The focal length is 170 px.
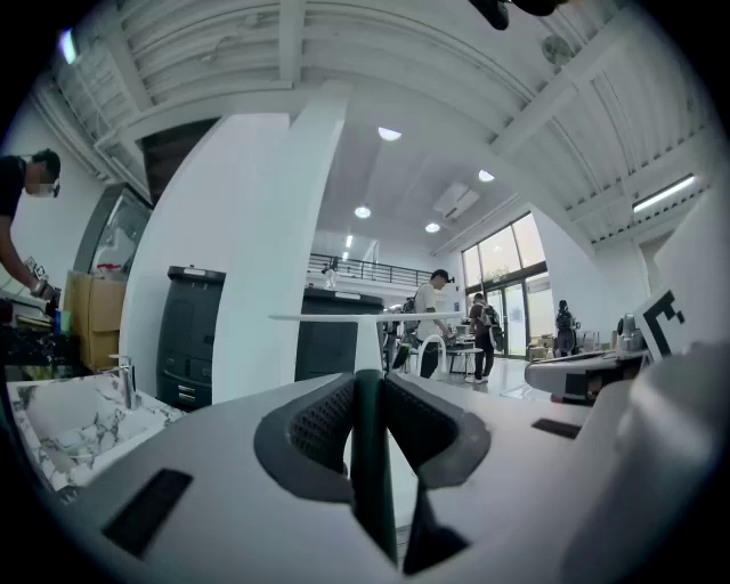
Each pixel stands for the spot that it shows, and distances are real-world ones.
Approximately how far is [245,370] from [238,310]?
6.46 inches

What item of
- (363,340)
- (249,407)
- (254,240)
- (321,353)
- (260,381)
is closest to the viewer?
(249,407)

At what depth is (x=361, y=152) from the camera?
374.5 centimetres

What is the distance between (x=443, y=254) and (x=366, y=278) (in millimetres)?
3442

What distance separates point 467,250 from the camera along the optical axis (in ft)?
20.707

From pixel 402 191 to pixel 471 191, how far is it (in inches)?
81.12

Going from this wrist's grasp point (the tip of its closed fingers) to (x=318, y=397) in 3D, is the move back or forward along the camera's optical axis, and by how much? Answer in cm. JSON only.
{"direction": "back", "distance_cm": 3.8}

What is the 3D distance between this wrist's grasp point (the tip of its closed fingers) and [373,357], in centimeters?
1.0

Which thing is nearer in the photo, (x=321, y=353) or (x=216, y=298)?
(x=216, y=298)

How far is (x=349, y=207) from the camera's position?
5623 mm

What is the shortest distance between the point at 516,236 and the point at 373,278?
16.405ft

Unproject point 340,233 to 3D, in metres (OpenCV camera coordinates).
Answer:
(-0.918, -2.038, 6.021)

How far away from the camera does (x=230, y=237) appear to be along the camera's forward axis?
1.659 feet

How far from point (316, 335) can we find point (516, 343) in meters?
5.632

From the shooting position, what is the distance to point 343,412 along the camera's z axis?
0.088 meters

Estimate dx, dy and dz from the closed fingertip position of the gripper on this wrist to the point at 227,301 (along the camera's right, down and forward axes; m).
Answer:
(-0.398, -0.019, 0.300)

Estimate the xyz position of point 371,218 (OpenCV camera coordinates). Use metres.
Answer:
(0.197, -2.618, 6.059)

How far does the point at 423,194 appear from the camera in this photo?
4765 mm

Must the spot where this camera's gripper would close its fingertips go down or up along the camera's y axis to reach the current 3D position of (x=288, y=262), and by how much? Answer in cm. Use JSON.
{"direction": "up", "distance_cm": 13.1}

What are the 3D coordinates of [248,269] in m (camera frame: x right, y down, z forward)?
(-0.340, -0.057, 0.440)

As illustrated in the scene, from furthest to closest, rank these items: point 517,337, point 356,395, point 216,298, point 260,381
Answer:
1. point 517,337
2. point 216,298
3. point 260,381
4. point 356,395

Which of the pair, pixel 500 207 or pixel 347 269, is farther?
pixel 347 269

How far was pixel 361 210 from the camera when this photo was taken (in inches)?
215.97

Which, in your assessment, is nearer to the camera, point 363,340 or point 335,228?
point 363,340

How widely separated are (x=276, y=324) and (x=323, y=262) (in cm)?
586.3

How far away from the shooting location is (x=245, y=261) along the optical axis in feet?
1.453

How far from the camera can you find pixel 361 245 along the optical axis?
252.28 inches
